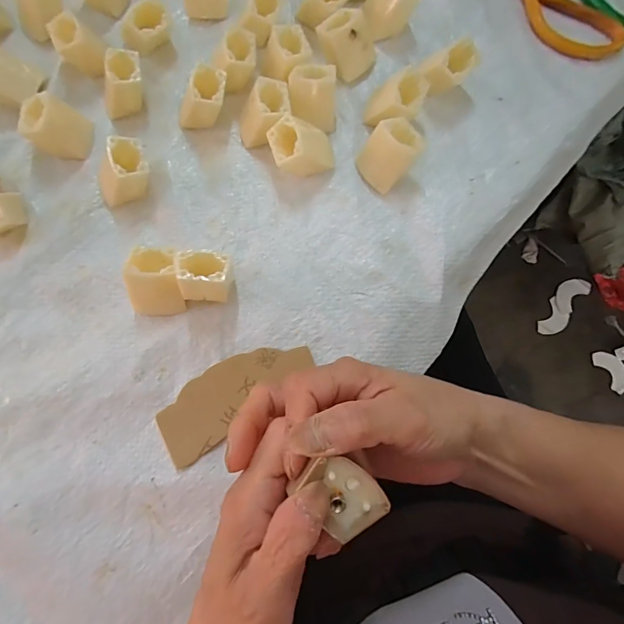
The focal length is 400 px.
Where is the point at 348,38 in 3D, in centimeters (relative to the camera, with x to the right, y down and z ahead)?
(2.9, -22.1, 32.5)

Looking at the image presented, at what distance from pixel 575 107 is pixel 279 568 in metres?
0.40

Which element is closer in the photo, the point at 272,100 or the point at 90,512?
the point at 90,512

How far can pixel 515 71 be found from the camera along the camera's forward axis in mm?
343

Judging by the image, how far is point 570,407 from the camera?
967 mm

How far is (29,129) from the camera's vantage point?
0.31 m

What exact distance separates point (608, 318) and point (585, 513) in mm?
1018

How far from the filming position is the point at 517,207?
0.33 m

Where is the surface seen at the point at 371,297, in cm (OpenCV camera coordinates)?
(4.4, -1.1, 29.7)

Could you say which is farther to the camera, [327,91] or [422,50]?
[422,50]

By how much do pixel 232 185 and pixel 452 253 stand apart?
0.594 ft

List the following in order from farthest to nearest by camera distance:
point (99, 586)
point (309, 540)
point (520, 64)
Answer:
point (520, 64) > point (99, 586) > point (309, 540)

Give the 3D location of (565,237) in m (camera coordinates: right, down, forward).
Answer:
(0.634, -0.188, 1.009)

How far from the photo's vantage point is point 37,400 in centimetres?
27.8

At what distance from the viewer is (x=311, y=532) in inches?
6.33

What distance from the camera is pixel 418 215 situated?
12.30 inches

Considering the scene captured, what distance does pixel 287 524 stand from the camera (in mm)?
162

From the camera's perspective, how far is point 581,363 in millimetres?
1001

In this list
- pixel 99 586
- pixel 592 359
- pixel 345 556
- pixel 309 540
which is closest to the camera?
pixel 309 540

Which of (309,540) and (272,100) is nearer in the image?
(309,540)

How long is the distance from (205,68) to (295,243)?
153 millimetres

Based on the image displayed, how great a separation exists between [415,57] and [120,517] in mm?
426

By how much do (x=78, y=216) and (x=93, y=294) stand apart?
0.07 m
